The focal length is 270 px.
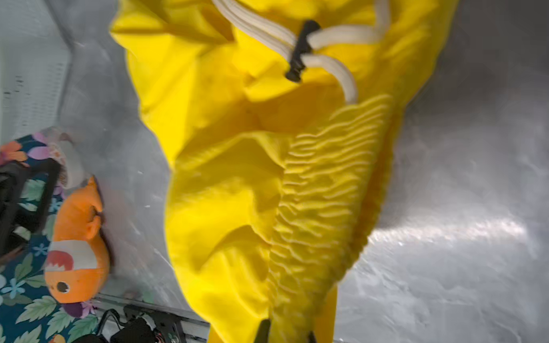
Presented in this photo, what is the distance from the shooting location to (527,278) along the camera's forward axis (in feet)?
0.561

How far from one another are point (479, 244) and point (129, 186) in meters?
0.475

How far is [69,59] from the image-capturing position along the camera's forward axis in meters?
0.462

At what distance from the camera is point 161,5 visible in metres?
0.264

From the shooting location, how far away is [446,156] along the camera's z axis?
183 mm

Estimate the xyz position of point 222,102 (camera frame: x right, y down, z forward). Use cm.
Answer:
(-4.2, -5.3, 22.6)

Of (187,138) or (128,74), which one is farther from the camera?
(128,74)

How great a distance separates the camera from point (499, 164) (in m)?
0.167

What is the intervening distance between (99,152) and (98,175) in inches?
1.93

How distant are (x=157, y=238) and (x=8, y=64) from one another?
0.301 meters

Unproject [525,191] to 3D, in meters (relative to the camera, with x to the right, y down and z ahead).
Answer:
(0.157, 0.012, 0.163)

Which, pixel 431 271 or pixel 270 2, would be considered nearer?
pixel 270 2

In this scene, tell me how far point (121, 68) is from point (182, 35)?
20.6 centimetres

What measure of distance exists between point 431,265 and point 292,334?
181 mm

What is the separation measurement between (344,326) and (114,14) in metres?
0.458

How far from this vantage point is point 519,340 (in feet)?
0.592

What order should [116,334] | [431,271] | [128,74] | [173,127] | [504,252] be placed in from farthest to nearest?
[116,334]
[128,74]
[173,127]
[431,271]
[504,252]

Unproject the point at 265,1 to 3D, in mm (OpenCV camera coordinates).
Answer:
(-5, -105, 180)

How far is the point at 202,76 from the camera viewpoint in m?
0.225

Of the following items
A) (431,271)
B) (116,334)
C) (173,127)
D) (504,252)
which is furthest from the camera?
(116,334)

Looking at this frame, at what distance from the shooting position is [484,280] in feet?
0.609

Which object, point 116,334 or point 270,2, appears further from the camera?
point 116,334

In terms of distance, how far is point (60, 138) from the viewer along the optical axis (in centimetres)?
58.4
